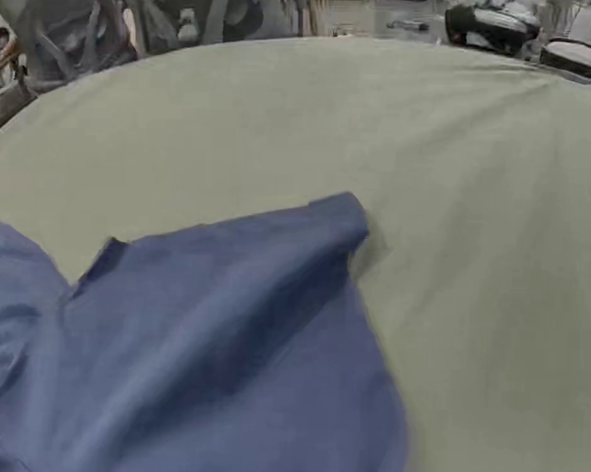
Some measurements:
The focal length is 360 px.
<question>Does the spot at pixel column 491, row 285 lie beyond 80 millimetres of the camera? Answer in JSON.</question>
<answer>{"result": true}</answer>
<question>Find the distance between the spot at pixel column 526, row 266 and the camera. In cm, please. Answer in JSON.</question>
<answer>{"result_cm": 16.3}</answer>
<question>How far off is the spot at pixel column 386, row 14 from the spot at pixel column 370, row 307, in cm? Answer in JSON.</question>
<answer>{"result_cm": 486.9}</answer>
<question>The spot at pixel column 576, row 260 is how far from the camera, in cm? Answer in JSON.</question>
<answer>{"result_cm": 16.1}</answer>
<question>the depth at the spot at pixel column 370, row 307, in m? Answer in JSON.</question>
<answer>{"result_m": 0.158}</answer>
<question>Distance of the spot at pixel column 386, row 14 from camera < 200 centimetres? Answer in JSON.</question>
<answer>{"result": false}</answer>
